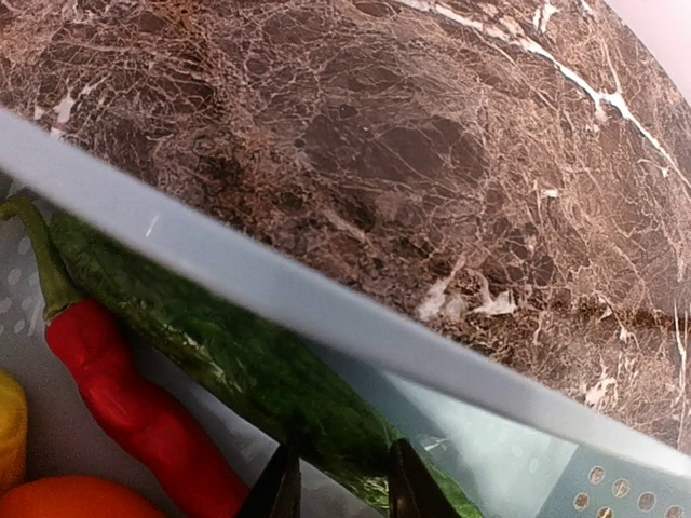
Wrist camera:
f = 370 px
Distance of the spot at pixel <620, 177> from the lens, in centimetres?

Around 15.4 cm.

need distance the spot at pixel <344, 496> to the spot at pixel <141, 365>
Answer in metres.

The distance is about 0.084 m.

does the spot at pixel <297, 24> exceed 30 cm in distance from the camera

no

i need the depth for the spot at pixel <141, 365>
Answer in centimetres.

10.1 cm or so.

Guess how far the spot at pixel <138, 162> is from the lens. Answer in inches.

The spot at pixel <138, 162> sits about 4.2 in away.

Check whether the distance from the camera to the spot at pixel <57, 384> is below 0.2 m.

yes

